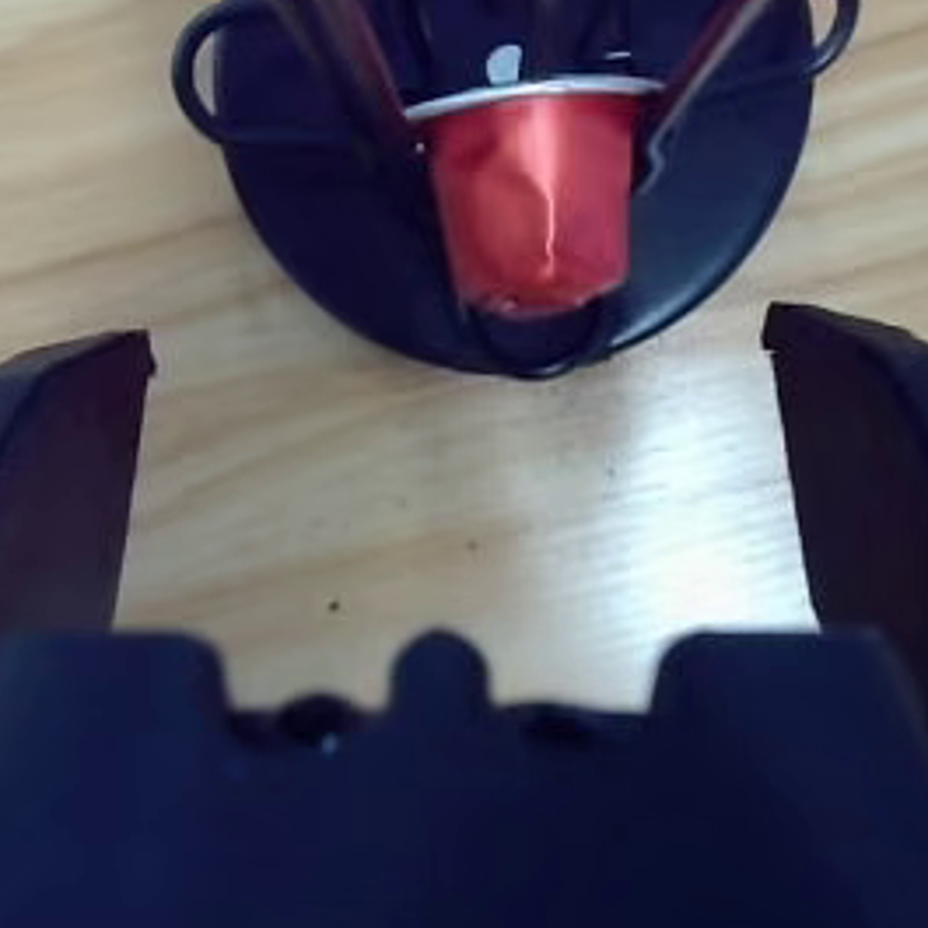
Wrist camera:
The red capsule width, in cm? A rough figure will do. 3 centimeters
